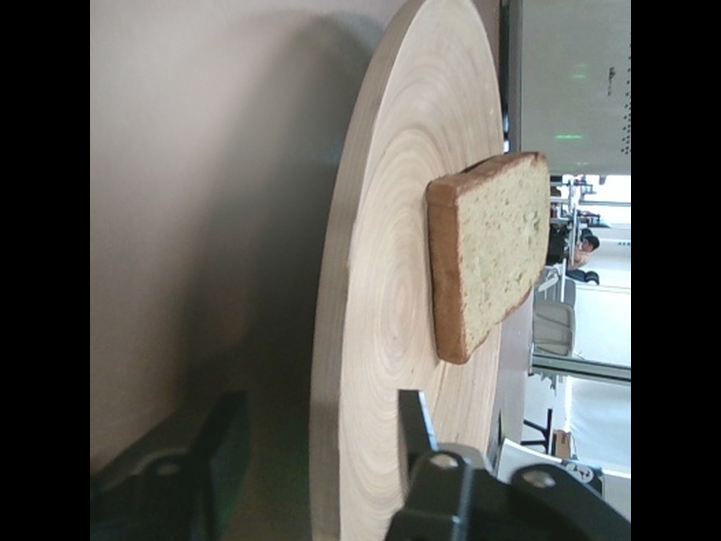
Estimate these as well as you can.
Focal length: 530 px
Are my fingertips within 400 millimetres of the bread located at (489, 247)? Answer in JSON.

{"estimate": true}

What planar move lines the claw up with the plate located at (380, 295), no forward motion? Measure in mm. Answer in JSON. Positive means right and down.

{"right_mm": 21, "down_mm": -23}

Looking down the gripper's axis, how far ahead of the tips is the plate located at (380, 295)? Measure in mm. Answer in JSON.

{"estimate_mm": 71}

